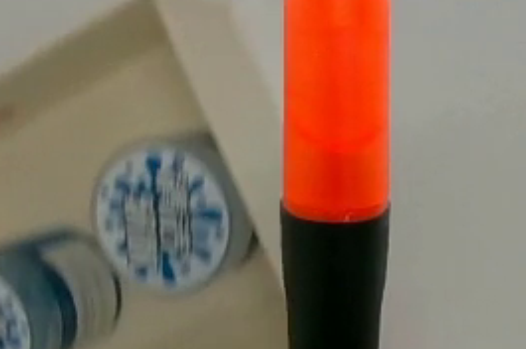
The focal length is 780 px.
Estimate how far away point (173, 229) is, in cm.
30.8
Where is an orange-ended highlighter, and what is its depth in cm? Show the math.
Position in the image: (334, 213)
Edge pixels: (288, 304), (380, 304)
Size in the image = 380 - 288 = 92 px
Physical size ~ 1.4 cm
Depth = focal length * physical size / size in the image = 780 * 1.4 / 92 = 11.9 cm
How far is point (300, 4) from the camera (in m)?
0.098
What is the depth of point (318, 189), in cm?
10.7
